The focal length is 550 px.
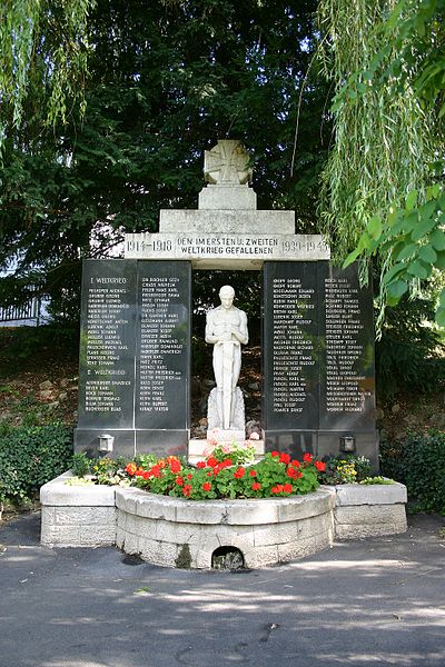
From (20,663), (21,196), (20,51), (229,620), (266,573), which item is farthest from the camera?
(21,196)

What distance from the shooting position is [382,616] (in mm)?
4215

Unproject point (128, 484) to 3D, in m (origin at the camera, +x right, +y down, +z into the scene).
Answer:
(-1.12, 1.79, 6.59)

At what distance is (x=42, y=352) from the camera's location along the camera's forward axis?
38.0 ft

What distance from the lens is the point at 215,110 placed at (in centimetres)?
846

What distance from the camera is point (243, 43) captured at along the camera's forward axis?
382 inches

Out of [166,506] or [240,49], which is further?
[240,49]

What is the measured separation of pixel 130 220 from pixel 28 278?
7.03 feet

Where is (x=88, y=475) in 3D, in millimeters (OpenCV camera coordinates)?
(-1681, 1779, 6941)

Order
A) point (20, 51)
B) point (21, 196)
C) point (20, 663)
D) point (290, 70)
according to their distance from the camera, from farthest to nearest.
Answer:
point (290, 70) > point (21, 196) > point (20, 51) > point (20, 663)

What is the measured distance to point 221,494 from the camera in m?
5.74

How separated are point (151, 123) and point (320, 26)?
10.9 feet

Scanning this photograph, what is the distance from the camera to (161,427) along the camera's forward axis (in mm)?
7512

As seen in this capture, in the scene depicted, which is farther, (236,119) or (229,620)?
(236,119)

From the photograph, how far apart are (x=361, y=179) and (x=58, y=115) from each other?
15.3 ft

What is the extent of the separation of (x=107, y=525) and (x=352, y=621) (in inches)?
123

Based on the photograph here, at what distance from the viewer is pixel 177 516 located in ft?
18.0

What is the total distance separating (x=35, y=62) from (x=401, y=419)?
306 inches

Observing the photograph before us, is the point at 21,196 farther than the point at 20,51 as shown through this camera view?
Yes

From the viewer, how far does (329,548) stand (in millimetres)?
6016

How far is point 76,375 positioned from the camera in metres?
10.9

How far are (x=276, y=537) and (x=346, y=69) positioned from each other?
17.2 feet

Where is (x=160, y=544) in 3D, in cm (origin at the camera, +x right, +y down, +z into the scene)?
(-62, 213, 560)
